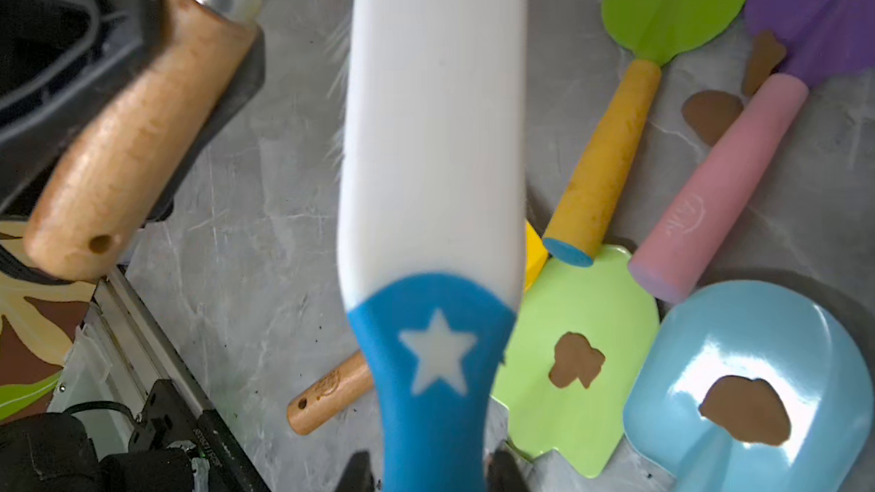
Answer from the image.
Input: Work out how long the pink handle at (676, 253) is.
Output: 10.4 cm
Input: Tell me the distance between the camera and the pink handle at (676, 253).
Output: 19.7 cm
Input: What depth would a depth sensor at the camera report for the wooden handle at (115, 169)?
Output: 11.3 cm
Input: Between the pink handle at (676, 253) and the white five-pointed star at (438, 344), what's the distance?
Output: 15.4 cm
